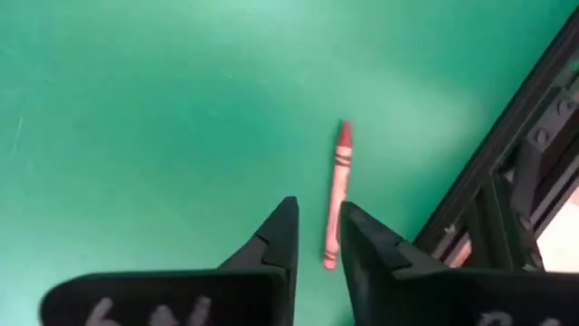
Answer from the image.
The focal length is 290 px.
Query: if the hand moves 7 cm straight ahead, does it still fall short of the red crayon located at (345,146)
Result: no
Query: What direction, left or right, puts the gripper in line with the red crayon? Tell me briefly.
Result: right
